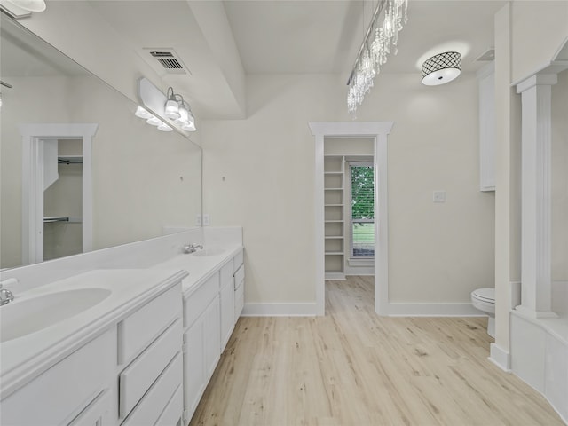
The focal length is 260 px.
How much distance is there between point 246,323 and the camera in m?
2.66

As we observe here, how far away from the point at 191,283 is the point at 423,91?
3.03 metres

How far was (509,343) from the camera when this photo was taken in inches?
73.3

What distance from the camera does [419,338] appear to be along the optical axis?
234 centimetres

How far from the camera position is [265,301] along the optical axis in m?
2.86

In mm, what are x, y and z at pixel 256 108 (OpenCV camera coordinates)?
(-312, -1164, 2852)

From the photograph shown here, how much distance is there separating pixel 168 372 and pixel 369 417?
115 cm

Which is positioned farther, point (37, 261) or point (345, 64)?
point (345, 64)

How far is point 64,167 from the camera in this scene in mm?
1183

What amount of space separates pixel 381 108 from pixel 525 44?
1230mm

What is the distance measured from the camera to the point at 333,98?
2.85m

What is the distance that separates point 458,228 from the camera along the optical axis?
283 centimetres

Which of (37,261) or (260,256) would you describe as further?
(260,256)

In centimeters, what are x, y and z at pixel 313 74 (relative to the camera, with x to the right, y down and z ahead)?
(33, -154, 285)

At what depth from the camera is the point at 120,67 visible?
5.13 ft

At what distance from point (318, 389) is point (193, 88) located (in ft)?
8.09

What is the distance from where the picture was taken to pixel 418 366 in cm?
192

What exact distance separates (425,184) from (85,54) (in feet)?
9.99

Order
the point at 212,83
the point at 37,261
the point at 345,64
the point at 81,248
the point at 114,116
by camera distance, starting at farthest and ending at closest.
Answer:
the point at 345,64, the point at 212,83, the point at 114,116, the point at 81,248, the point at 37,261

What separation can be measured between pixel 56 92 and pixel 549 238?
2.90 metres

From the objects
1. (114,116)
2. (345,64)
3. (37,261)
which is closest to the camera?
(37,261)

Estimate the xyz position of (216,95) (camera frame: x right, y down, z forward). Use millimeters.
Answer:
(-590, -1036, 2250)

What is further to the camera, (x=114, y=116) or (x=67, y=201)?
(x=114, y=116)
